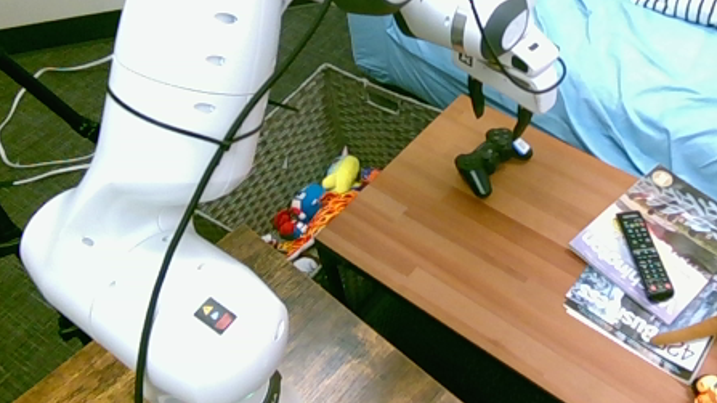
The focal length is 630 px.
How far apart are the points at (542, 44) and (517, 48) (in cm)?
4.4
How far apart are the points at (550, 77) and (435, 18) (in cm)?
21.6
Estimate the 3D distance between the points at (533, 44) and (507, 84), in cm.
8.7
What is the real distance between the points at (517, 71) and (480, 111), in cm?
17.9
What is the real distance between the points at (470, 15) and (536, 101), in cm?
21.2
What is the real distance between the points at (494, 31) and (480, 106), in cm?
30.1
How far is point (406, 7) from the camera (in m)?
0.850
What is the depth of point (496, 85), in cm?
103.0
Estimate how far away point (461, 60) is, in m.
1.064
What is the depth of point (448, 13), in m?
0.839
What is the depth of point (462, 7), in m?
0.831
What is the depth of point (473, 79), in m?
1.078
